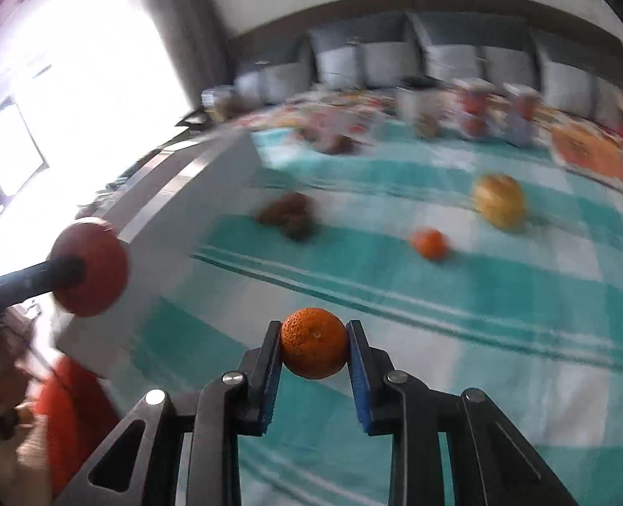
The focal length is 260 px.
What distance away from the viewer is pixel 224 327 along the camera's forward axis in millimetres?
267

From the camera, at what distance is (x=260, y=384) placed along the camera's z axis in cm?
7.6

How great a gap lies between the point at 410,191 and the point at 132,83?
76.80 inches

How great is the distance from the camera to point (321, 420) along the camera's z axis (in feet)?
0.570

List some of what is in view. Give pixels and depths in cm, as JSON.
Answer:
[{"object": "small tangerine", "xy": [314, 342], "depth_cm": 10.4}]

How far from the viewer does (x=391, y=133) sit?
1.585 feet

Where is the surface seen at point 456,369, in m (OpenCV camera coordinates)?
(0.115, 0.092, 0.169)

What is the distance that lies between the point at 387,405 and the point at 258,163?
493 millimetres

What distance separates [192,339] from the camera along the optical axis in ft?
0.874

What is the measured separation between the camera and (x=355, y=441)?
0.155 meters

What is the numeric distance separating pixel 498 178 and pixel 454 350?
0.199 meters

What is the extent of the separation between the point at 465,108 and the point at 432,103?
0.218 ft

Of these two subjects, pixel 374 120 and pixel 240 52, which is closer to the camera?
pixel 374 120

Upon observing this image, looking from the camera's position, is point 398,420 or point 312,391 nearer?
point 398,420

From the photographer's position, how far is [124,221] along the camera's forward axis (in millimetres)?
511

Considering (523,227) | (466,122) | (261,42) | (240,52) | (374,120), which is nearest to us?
(523,227)

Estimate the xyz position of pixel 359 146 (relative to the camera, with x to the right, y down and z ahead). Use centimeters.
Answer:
(9.2, -20.6, 47.0)

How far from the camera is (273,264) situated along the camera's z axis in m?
0.312
